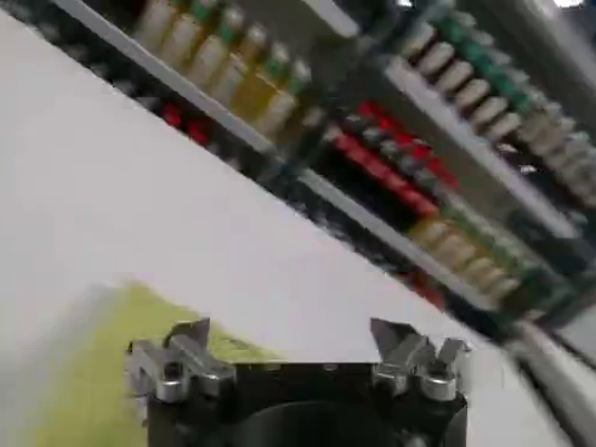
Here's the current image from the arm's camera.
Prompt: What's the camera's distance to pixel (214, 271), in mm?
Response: Close to 366 mm.

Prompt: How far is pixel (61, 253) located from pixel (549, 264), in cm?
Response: Best guess: 154.1 cm.

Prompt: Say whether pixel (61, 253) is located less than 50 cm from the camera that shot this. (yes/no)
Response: yes

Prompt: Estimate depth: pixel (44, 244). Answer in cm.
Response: 25.5 cm, roughly.

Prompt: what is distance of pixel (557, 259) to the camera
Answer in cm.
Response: The camera is 139.6 cm from pixel (557, 259).

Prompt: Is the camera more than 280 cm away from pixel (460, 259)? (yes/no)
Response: no

